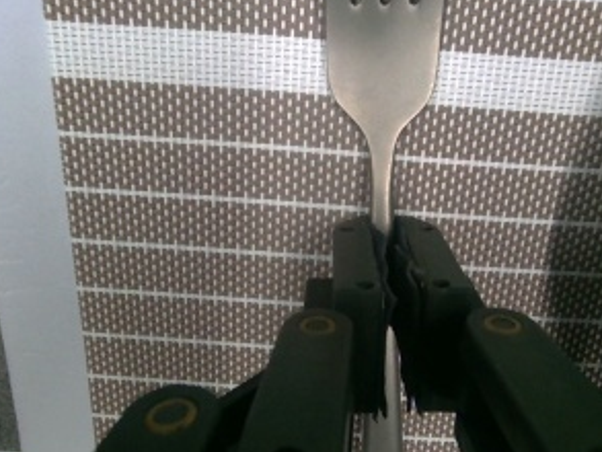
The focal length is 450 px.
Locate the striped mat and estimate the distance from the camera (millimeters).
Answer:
(216,235), 110 millimeters

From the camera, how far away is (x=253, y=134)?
0.335 ft

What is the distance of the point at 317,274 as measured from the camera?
11.0 centimetres

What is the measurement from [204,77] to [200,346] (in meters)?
0.07

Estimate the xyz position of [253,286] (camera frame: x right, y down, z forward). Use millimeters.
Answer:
(-11, 15, 113)

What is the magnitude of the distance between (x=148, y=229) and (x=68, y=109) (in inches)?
1.24

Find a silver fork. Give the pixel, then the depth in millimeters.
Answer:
(383, 50), 92 millimeters

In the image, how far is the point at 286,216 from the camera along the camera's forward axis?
107 millimetres

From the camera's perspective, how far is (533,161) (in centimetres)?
9.7

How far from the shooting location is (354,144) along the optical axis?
0.10 m

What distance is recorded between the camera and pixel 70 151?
0.11m

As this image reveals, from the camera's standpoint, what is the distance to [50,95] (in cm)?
10.4

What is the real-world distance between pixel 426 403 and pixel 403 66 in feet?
0.22

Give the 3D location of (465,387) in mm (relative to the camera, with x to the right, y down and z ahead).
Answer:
(27, 26, 70)

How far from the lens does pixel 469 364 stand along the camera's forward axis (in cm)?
6.7

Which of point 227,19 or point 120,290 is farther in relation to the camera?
point 120,290

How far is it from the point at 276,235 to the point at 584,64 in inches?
3.09
